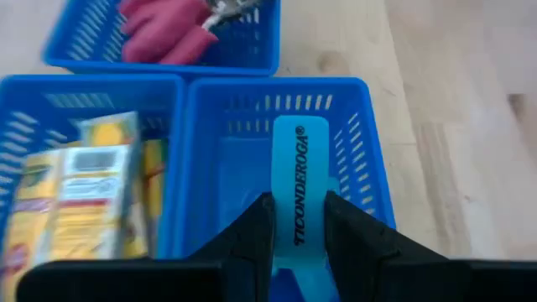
What is the length of the light-blue eraser seen at column 299, row 176 at its widest or tallest, whichever is longer? Round it. End to end, the light-blue eraser seen at column 299, row 176 spans about 0.05 metres.
Please work out how wide the light-blue eraser seen at column 299, row 176 is. Round it. A grasp on the light-blue eraser seen at column 299, row 176 requires a jaw opening of about 0.02 metres.
What's the depth of the light-blue eraser seen at column 299, row 176 in this frame? Round it. Looking through the camera, the light-blue eraser seen at column 299, row 176 is about 0.10 metres away.
How far off is the small blue bin seen at column 86, row 42 from the light-blue eraser seen at column 299, row 176? Round it. The vector from the light-blue eraser seen at column 299, row 176 to the small blue bin seen at column 86, row 42 has a length of 0.20 metres.
